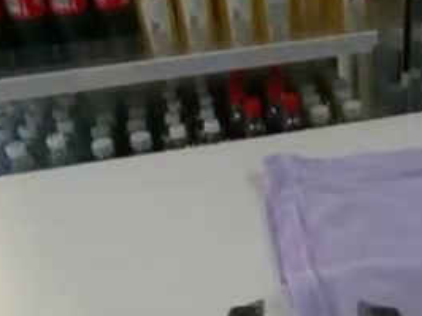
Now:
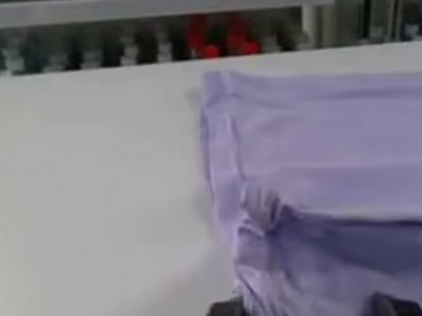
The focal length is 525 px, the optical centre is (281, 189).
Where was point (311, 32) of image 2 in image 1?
[348, 77]
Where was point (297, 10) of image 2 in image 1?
[334, 57]
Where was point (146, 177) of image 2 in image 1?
[221, 275]
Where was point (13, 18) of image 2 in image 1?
[64, 85]
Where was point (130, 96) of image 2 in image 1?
[194, 182]
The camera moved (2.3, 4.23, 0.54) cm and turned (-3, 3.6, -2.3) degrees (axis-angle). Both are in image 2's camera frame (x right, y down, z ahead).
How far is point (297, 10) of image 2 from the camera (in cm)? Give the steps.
Same point in image 1: (334, 57)
Lens distortion: small
Corrected for the turn = (334, 57) rotated by (3, -3.6, 2.3) degrees = (307, 30)
Disparity in y = 30 - 10 = 20 px
Pixels from centre = 30 - 189 = -159 px
Depth = (focal length * move down - pixels from centre * move ahead) / disparity = (525 * 4.23 - (-159) * 0.54) / 20 = (2220.75 - (-85.86)) / 20 = 2306.61 / 20 = 115.3 cm
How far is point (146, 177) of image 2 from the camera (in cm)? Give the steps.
Same point in image 1: (221, 275)
Lens distortion: small
Corrected for the turn = (221, 275) rotated by (3, -3.6, 2.3) degrees = (185, 245)
Disparity in y = 245 - 177 = 68 px
Pixels from centre = 245 - 189 = 56 px
Depth = (focal length * move down - pixels from centre * move ahead) / disparity = (525 * 4.23 - 56 * 0.54) / 68 = (2220.75 - 30.24) / 68 = 2190.51 / 68 = 32.2 cm
